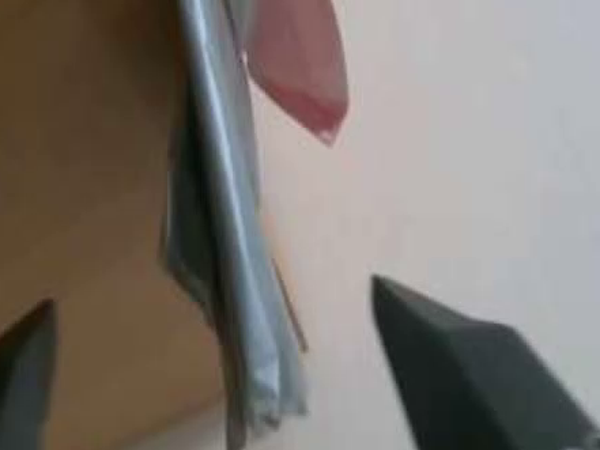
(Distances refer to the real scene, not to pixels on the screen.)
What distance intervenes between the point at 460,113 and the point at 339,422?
152mm

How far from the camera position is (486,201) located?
1.318ft

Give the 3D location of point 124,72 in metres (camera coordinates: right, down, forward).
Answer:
(-0.034, -0.022, 0.123)

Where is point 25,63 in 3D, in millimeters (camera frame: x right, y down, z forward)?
(-49, -22, 112)

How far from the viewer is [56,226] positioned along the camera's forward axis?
153 mm

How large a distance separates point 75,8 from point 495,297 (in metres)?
0.320

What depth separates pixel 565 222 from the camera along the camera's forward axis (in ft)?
1.298

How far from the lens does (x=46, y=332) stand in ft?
0.376

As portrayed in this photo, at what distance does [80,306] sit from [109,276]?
1.4cm

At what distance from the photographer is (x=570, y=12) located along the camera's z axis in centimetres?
42.1

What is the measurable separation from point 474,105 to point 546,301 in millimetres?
93

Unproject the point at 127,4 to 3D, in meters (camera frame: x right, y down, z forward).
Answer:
(-0.030, -0.028, 0.111)

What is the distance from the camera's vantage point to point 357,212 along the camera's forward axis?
407 millimetres

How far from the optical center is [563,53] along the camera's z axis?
1.367 feet

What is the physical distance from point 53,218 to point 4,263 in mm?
16

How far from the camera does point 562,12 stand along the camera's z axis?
1.384ft

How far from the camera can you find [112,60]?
120mm

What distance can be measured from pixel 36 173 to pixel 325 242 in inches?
10.93
